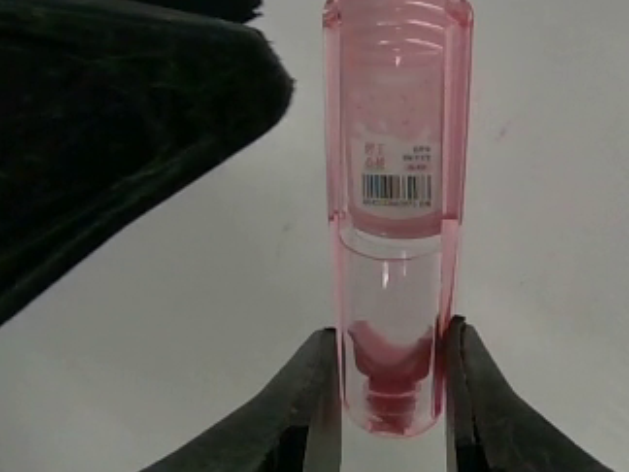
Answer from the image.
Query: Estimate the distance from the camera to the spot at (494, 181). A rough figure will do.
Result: Approx. 235 mm
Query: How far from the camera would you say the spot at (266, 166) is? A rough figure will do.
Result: Approx. 269 mm
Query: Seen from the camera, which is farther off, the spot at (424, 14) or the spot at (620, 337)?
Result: The spot at (620, 337)
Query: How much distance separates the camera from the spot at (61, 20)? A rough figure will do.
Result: Approx. 92 mm
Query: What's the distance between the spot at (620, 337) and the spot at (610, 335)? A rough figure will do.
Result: Approx. 3 mm
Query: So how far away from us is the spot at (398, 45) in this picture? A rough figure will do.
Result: Approx. 131 mm
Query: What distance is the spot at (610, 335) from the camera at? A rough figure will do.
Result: Approx. 218 mm
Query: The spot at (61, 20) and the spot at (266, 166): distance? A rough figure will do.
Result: Approx. 178 mm
